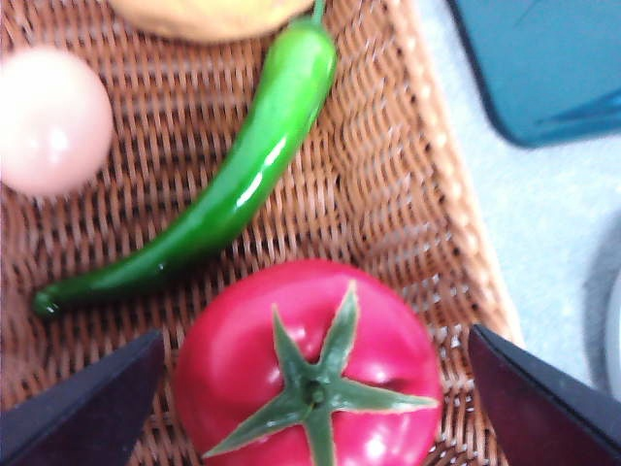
Does the basket at (408,185) sit on the left-hand side of the gripper in this picture? Answer: No.
Work out how much the end effector should move sideways and vertically to point at the pale pink fruit at (51,120). Measure in centimeters. Digits only. Count right and down as positive. Answer: [-9.5, -5.3]
In the left-right direction, how far is the glossy red tomato at (309,373) from the fingers in centimeters? Digits only. Count right as positive. Answer: -0.3
side-to-side offset of the green chili pepper at (224,185) from fingertips
Measure in centimeters. Digits only. Count right as positive. Answer: -3.8
After going 3.3 cm forward, am I still short of the pale pink fruit at (51,120)? Answer: Yes.
how far forward along the gripper's axis is the green chili pepper at (224,185) relative to the finger tips
Measure in centimeters. Digits only. Answer: 6.6
How far in front of the end effector tip, along its axis, is the basket at (408,185) in centimeters? Digits only. Answer: 7.0
